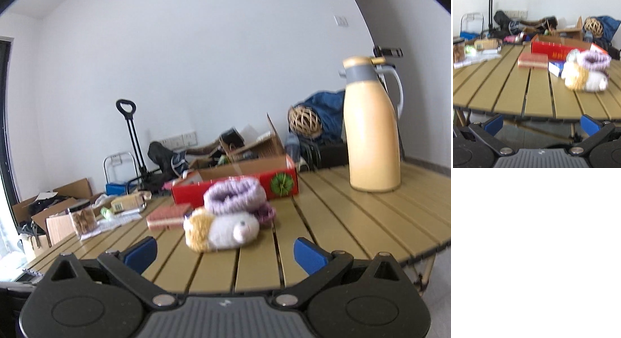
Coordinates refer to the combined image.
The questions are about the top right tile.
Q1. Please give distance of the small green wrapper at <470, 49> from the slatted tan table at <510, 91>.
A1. 40 cm

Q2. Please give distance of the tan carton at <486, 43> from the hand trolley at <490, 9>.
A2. 52 cm

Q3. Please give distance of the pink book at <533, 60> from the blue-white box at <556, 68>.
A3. 8 cm

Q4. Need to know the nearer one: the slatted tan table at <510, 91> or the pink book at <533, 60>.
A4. the slatted tan table

